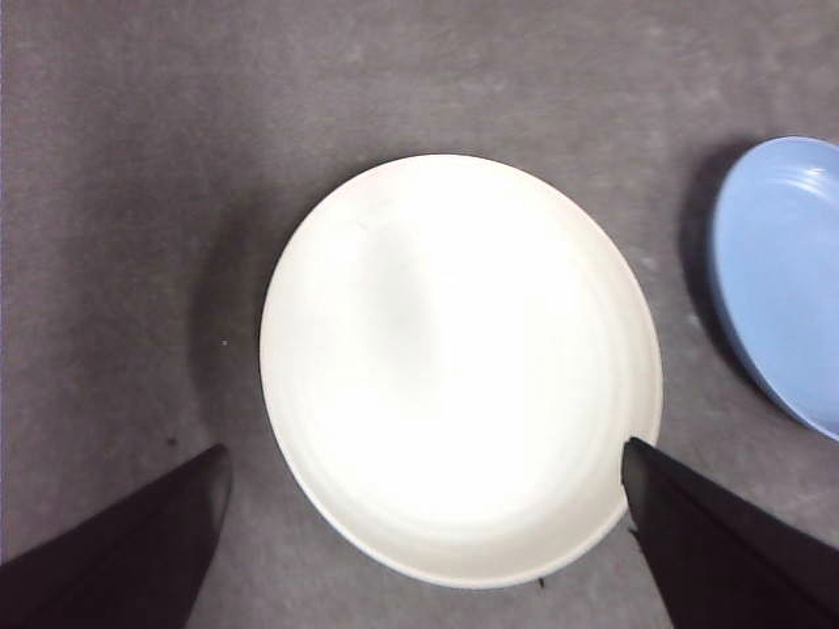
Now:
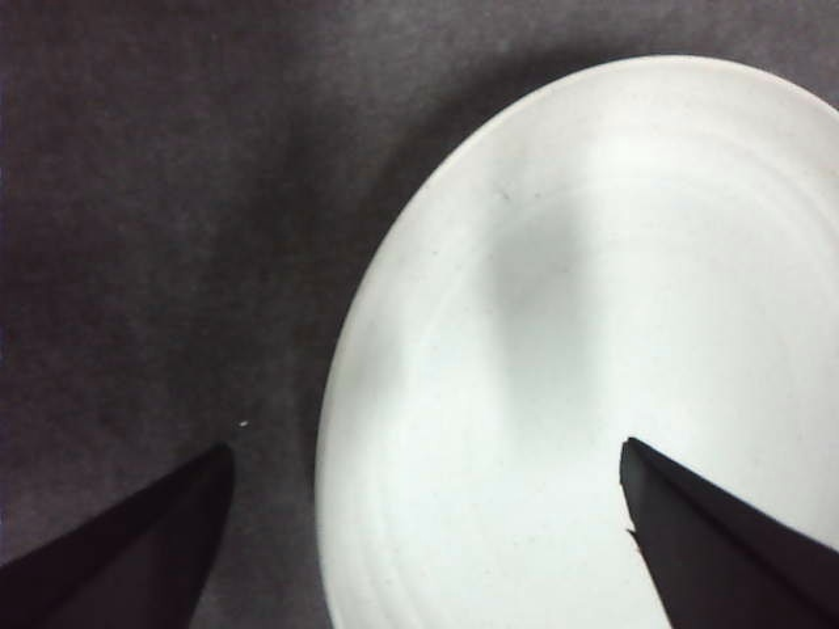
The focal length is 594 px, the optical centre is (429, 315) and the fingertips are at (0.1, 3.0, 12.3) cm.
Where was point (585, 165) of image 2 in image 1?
[407, 210]
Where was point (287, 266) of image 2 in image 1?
[248, 263]
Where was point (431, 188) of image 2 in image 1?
[316, 214]
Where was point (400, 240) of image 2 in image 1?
[301, 239]
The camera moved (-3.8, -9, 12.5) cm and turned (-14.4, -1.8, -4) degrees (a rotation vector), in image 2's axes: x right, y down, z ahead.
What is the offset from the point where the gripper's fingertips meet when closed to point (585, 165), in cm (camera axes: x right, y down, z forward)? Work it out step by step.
Match in image 1: (407, 210)
Lens distortion: small
Corrected for the turn = (407, 210) rotated by (14.4, 1.8, 4) degrees = (438, 45)
Parallax in x = 438 − 585 = -147 px
Pixels from centre = 438 − 429 = 9 px
Depth = (focal length × move right − pixels from centre × move ahead) / parallax = (594 × (-3.8) − 9 × 12.5) / (-147) = (-2257.2 − 112.5) / (-147) = -2369.7 / (-147) = 16.1 cm
Right of the camera = (x − centre x) × depth / focal length = (585 − 429) × 16.1 / 594 = 4.2 cm
Down from the camera = (y − centre y) × depth / focal length = (165 − 315) × 16.1 / 594 = -4.1 cm
Offset = (right, down, depth) − fingertips = (4.2, -4.1, 16.1) − (0.1, 3.0, 12.3) = (4.1, -7.1, 3.8) cm
If I closed now, would that point be between the fingertips? no
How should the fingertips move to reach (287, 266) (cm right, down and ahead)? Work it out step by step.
Match in image 1: (248, 263)
Lens distortion: small
Corrected for the turn = (248, 263) rotated by (14.4, 1.8, 4) degrees = (268, 94)
Parallax in y = 94 − 266 = -172 px
Pixels from centre = 94 − 315 = -221 px
Depth = (focal length × move down − pixels from centre × move ahead) / parallax = (594 × (-9) − (-221) × 12.5) / (-172) = (-5346 − (-2762.5)) / (-172) = -2583.5 / (-172) = 15.0 cm
Right of the camera = (x − centre x) × depth / focal length = (287 − 429) × 15.0 / 594 = -3.6 cm
Down from the camera = (y − centre y) × depth / focal length = (266 − 315) × 15.0 / 594 = -1.2 cm
Offset = (right, down, depth) − fingertips = (-3.6, -1.2, 15.0) − (0.1, 3.0, 12.3) = (-3.7, -4.2, 2.7) cm
If I closed now, would that point be between the fingertips? no
